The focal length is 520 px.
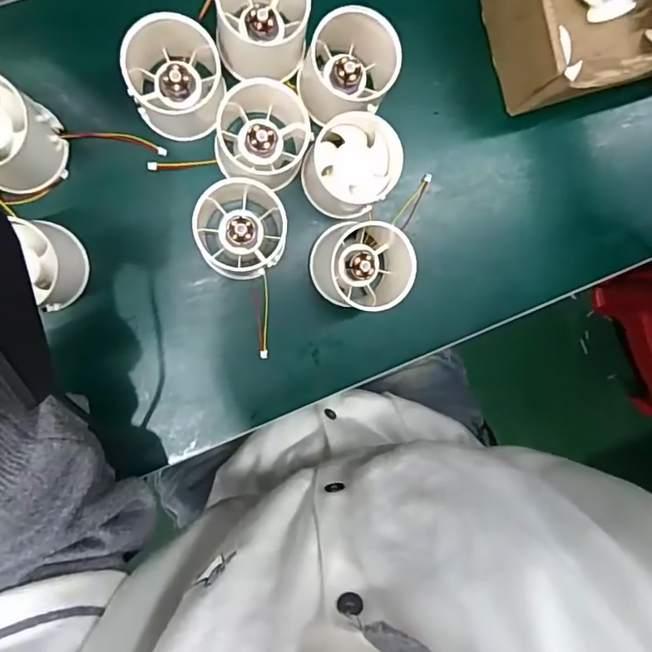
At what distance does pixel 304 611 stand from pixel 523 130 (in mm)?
327

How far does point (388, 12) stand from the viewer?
0.355 m

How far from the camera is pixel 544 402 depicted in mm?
1361

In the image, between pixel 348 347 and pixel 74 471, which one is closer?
pixel 74 471

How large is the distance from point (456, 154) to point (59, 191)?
0.260 meters

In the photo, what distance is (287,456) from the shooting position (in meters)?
0.473

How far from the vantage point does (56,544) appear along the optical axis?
24.8 centimetres

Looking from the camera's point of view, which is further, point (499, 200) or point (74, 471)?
point (499, 200)

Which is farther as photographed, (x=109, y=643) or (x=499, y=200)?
(x=499, y=200)

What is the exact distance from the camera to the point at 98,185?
1.072ft

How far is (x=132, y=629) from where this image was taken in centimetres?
24.8

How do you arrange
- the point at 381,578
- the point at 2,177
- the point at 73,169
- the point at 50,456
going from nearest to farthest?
the point at 50,456 < the point at 381,578 < the point at 2,177 < the point at 73,169

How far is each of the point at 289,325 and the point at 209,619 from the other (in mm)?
177

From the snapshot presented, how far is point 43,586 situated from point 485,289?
0.314 metres

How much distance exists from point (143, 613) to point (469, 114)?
35.8 centimetres

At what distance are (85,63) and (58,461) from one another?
0.239 metres

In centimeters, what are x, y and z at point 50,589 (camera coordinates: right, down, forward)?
(-12.8, 12.3, 24.4)

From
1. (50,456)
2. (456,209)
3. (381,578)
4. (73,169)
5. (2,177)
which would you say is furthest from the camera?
(456,209)

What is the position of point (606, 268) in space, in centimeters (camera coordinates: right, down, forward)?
(20.3, -4.2, 37.8)

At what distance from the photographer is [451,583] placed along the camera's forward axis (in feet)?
0.797

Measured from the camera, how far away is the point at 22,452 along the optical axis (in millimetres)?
224

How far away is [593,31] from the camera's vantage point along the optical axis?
0.363 m

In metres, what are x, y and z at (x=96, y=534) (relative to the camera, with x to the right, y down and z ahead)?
(-0.117, 0.106, 0.266)
